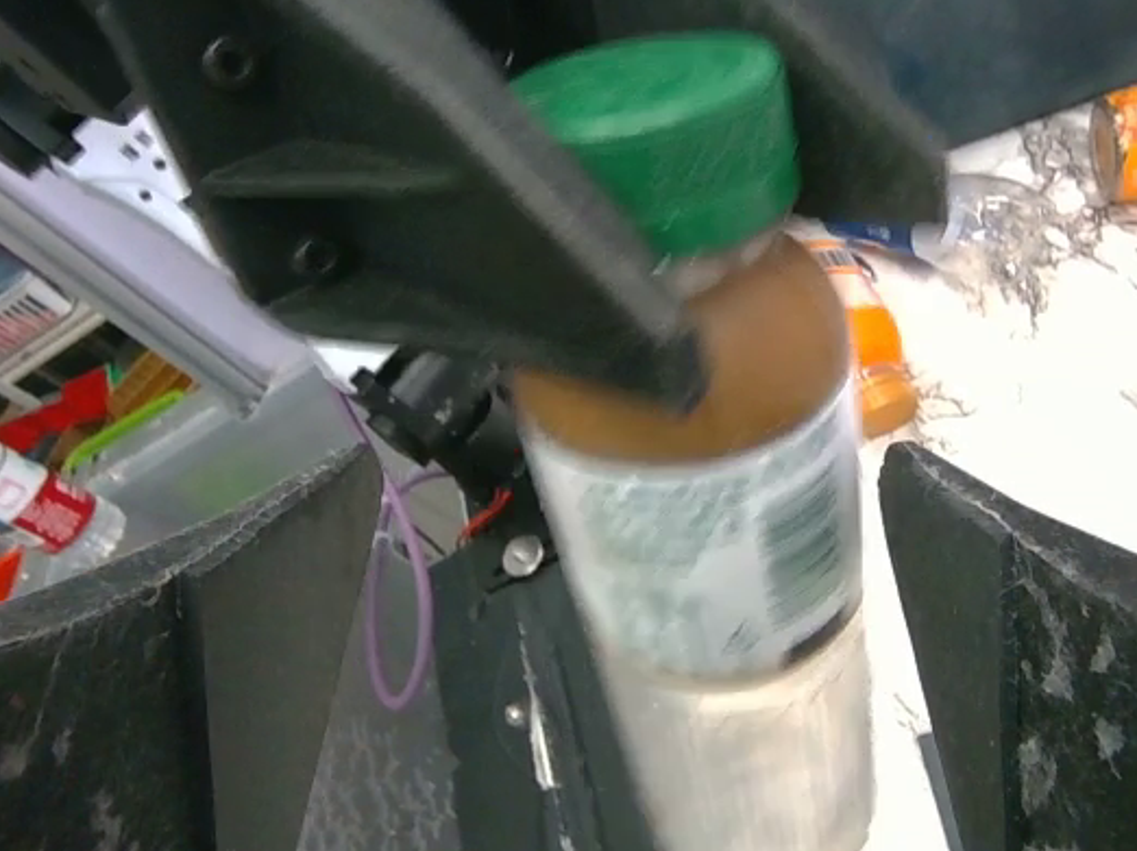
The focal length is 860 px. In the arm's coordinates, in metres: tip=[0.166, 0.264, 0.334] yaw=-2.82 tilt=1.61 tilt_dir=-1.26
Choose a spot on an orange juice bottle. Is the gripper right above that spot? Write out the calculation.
Orange juice bottle: at (887, 397)
Going straight down, the gripper lands at: (626, 461)
Offset right in the image ≈ 0.018 m
Offset up in the image ≈ 0.214 m
Image right, in the arm's axes = (cos(yaw), sin(yaw)) = (cos(-2.82), sin(-2.82)) = (-0.949, -0.316)
Image up, in the arm's axes = (-sin(yaw), cos(yaw)) = (0.316, -0.949)
Move = offset right × image right + offset up × image up = 0.018 × (-0.949, -0.316) + 0.214 × (0.316, -0.949) = (0.051, -0.209) m
Goal = tip + move = (0.166, 0.264) + (0.051, -0.209) = (0.217, 0.055) m
Distance to move = √(0.051² + (-0.209)²) = 0.215 m
Lined up (within 0.02 m)? 0.215 ≥ 0.02, so no
